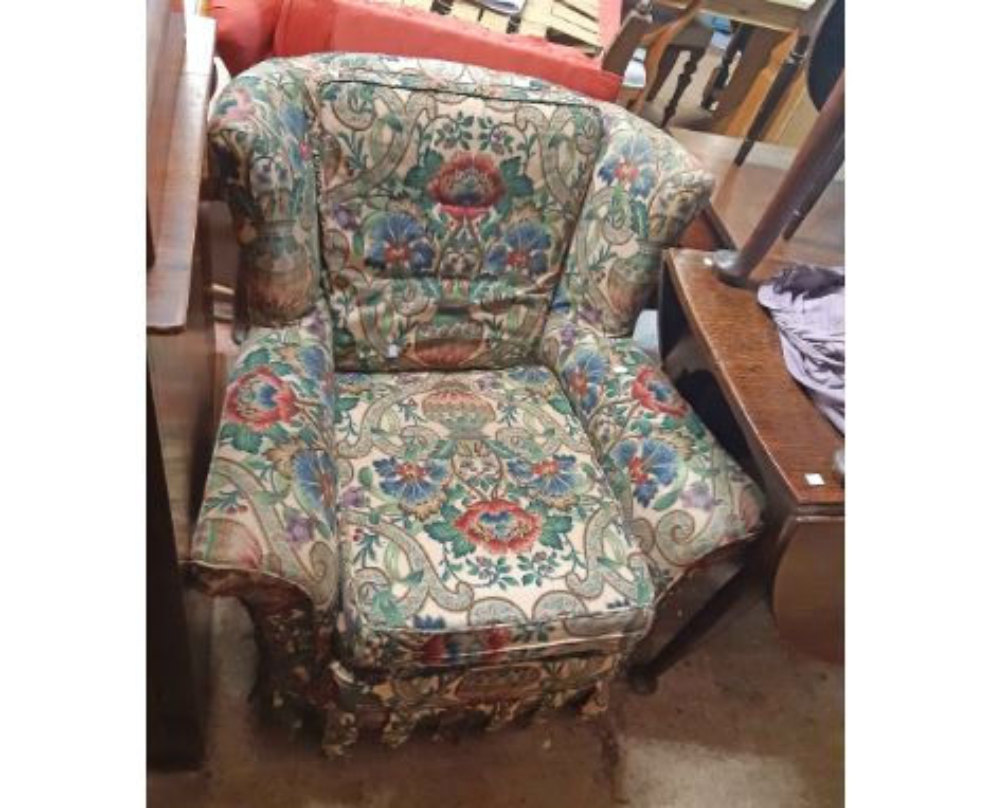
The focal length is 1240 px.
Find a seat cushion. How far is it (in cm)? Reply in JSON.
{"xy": [475, 523], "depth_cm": 201.8}
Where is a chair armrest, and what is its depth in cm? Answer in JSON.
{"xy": [274, 472], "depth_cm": 187.1}
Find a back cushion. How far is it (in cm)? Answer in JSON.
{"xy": [443, 208], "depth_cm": 217.7}
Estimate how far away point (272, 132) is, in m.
1.93
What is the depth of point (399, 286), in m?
2.23
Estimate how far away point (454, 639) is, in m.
1.90
